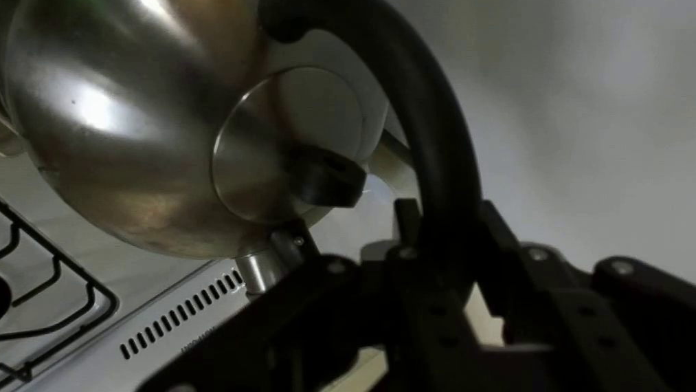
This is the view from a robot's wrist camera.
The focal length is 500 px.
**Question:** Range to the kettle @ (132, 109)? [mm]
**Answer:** 174 mm from the camera.

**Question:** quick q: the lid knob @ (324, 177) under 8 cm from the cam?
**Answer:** No

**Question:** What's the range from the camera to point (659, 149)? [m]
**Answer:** Looks like 0.392 m.

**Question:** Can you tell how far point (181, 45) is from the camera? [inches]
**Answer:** Roughly 6.6 in.

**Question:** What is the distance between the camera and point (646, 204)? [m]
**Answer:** 0.429 m or so.

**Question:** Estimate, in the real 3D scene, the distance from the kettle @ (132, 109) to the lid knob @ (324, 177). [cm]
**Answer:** Close to 7.1 cm.

